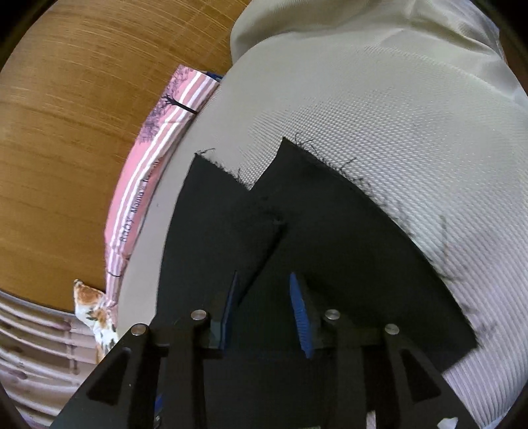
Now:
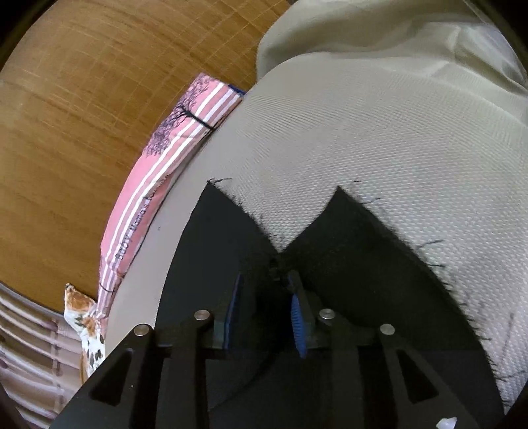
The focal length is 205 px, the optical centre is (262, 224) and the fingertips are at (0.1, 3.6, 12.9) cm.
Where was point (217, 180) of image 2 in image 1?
[203, 151]
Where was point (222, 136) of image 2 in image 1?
[205, 117]
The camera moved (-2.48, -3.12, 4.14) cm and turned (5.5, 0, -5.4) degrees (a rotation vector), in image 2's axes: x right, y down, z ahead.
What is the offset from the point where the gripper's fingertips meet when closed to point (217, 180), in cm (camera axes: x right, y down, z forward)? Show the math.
Match in image 1: (203, 151)
Lens distortion: too large to triangulate
Depth by eye ≈ 25.9 cm
Right of the camera ≈ -6.0 cm
Down from the camera ≈ -5.8 cm
From the fingertips = (right, down, depth) - fingertips = (-6.0, -5.8, 25.9) - (0.1, 3.6, 12.9) = (-6.1, -9.4, 13.0) cm
Between the fingers? no
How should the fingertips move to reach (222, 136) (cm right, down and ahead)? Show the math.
Match in image 1: (205, 117)
Lens distortion: too large to triangulate
Depth by eye ≈ 30.7 cm
Right of the camera ≈ -6.6 cm
Down from the camera ≈ -14.3 cm
From the fingertips = (right, down, depth) - fingertips = (-6.6, -14.3, 30.7) - (0.1, 3.6, 12.9) = (-6.7, -17.9, 17.8) cm
Between the fingers? no
